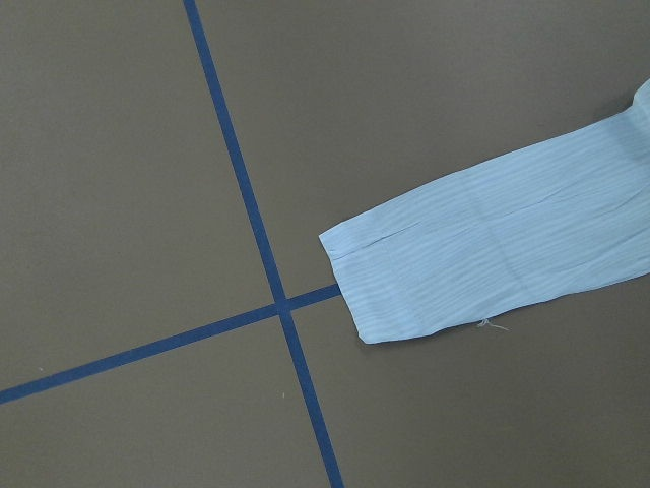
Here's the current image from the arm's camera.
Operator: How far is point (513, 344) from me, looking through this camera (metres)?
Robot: approx. 0.382 m
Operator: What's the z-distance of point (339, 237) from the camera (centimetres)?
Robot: approx. 39.1 cm
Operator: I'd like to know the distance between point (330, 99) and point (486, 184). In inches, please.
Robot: approx. 6.0 in
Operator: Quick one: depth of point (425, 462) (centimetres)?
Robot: approx. 37.1 cm
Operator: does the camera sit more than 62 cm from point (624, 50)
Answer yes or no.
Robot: no
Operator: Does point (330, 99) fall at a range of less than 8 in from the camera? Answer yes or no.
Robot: no
